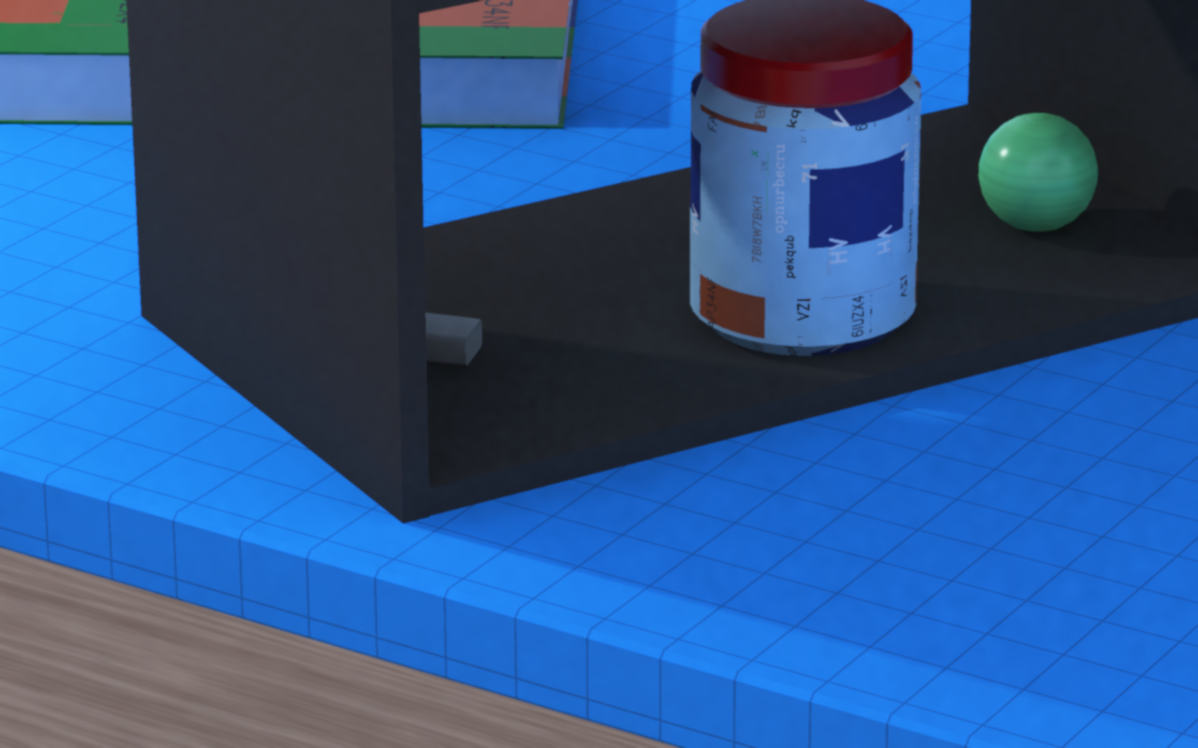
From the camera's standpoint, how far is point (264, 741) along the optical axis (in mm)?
3214

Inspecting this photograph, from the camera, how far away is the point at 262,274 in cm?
150.4

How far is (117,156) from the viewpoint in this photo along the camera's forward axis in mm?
1725

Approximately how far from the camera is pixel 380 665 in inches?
130.40

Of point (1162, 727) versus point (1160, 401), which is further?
point (1160, 401)

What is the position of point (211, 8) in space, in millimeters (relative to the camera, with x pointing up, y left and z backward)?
(112, 119, -1494)

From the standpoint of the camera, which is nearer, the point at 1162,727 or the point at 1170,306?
the point at 1162,727

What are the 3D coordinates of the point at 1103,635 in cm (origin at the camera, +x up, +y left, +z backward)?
(-7.5, -14.4, -138.6)

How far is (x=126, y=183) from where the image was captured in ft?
5.582

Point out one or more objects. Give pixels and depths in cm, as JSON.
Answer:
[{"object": "jar", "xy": [804, 175], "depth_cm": 151.0}]

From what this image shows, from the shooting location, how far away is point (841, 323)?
153.3 cm

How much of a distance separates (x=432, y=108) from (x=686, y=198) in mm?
128

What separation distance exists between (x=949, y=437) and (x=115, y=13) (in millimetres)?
421

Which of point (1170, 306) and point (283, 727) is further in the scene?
point (283, 727)

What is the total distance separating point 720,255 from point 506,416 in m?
0.090

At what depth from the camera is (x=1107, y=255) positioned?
5.300ft

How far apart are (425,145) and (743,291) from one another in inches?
9.21

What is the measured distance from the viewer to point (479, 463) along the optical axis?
57.92 inches
